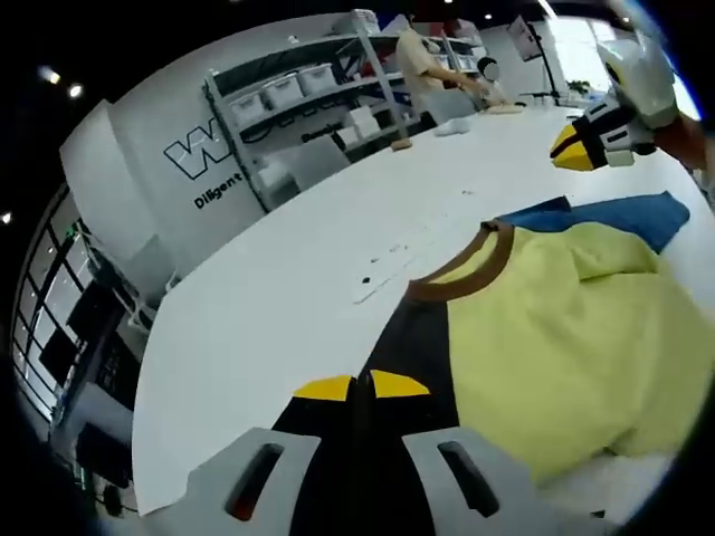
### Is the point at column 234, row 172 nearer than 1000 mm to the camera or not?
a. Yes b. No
b

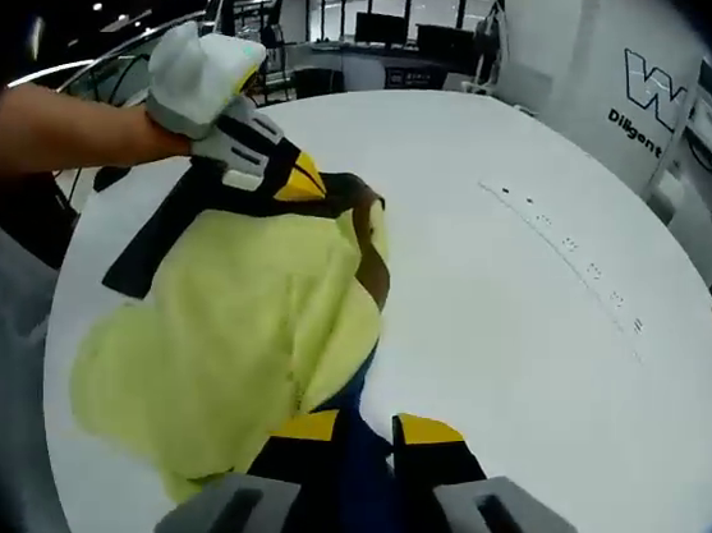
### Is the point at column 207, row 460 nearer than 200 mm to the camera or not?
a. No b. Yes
b

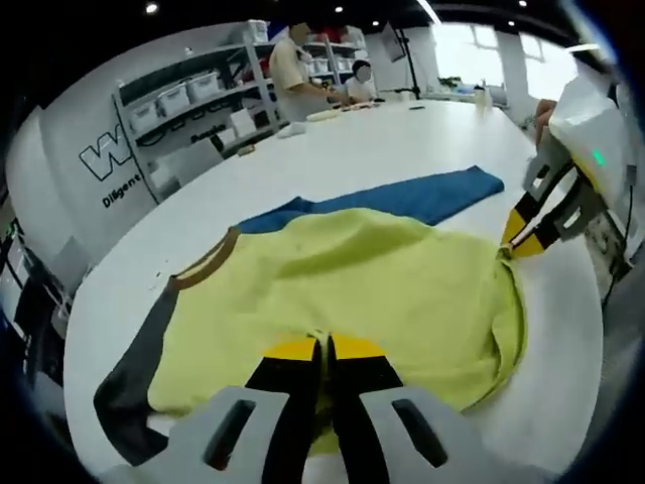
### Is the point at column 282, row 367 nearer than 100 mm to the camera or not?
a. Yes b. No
a

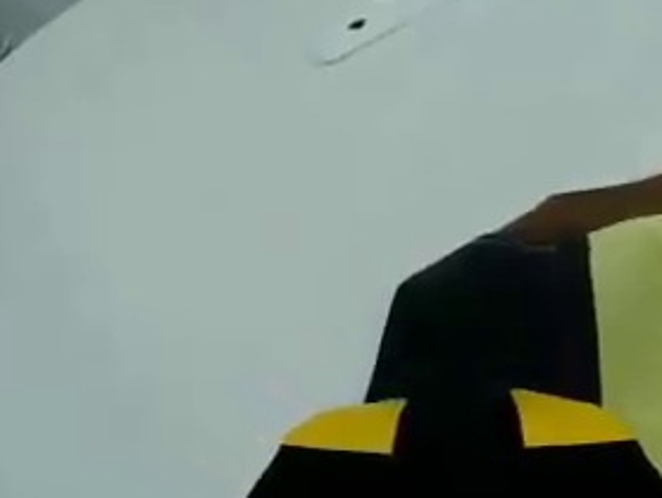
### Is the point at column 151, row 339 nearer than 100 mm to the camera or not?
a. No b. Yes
a

